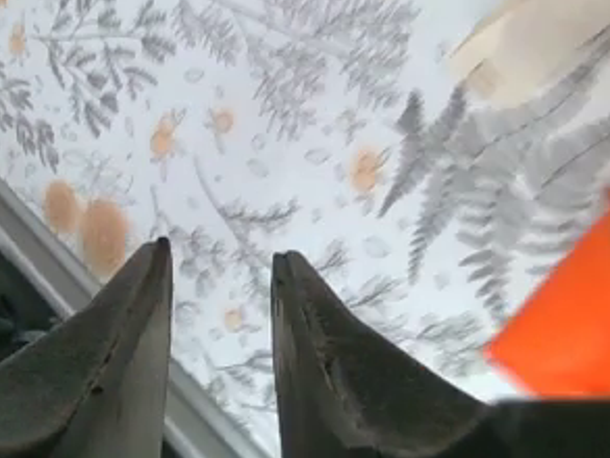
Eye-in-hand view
[request] How much depth separates the point at [51, 442] from the point at [19, 48] in cm?
[reply] 39.8 centimeters
[request] The point at [492, 107] is how far from the camera in cm?
[reply] 29.1 centimeters
[request] What's the depth to the point at [159, 107] in cm?
[reply] 39.2 centimeters
[request] From the camera, how far is the point at [515, 132] in cm?
[reply] 28.7 centimeters
[request] If I'm looking through this camera, how far away is the point at [227, 325] in cm?
[reply] 37.4 centimeters
